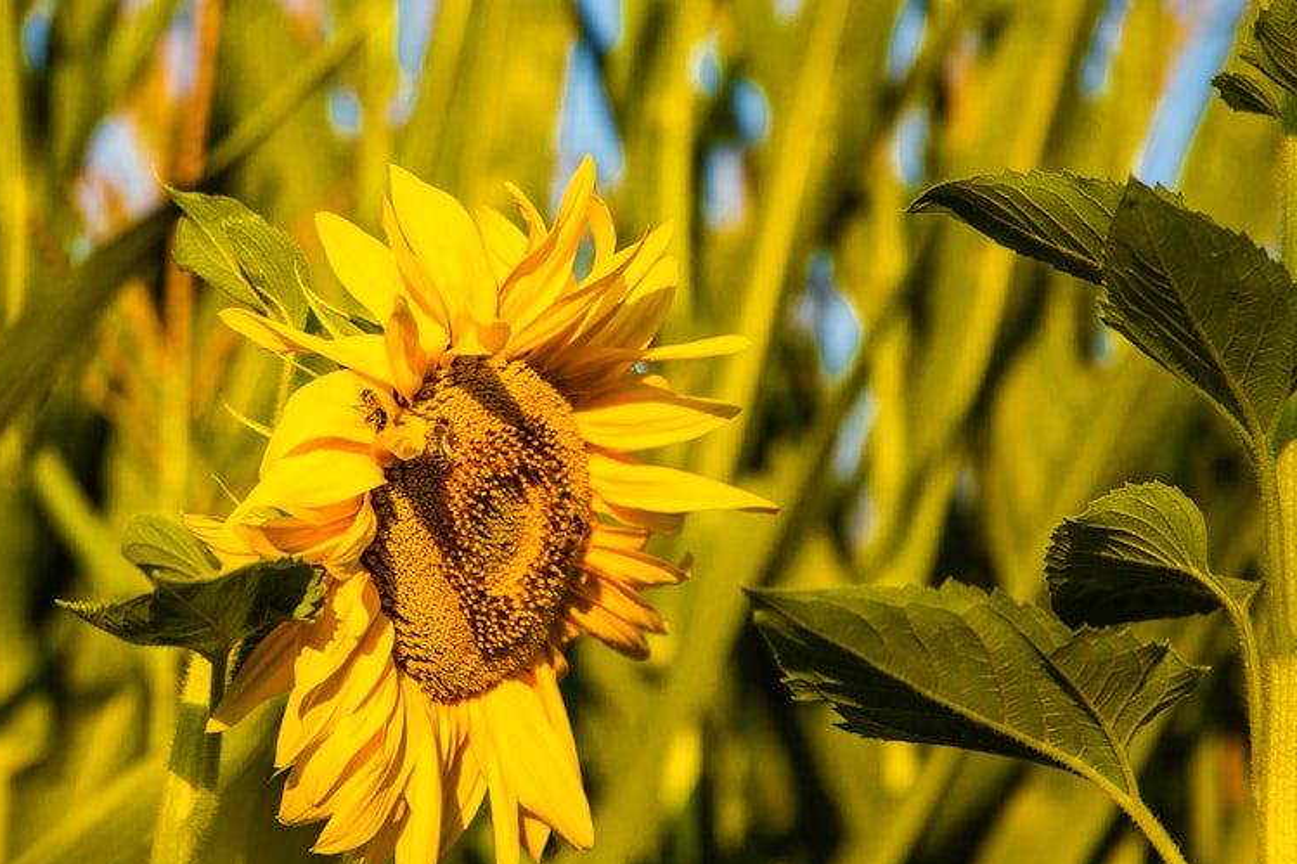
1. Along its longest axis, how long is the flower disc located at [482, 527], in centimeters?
Somewhere around 8.9 centimeters.
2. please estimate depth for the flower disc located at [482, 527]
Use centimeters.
Close to 65.2 centimeters.
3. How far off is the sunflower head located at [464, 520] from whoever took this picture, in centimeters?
It's about 65.2 centimeters away.
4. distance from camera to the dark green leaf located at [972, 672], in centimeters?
Estimated at 57.5 centimeters.
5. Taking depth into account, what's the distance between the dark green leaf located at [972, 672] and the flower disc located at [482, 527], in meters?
That's roughly 0.137 meters.
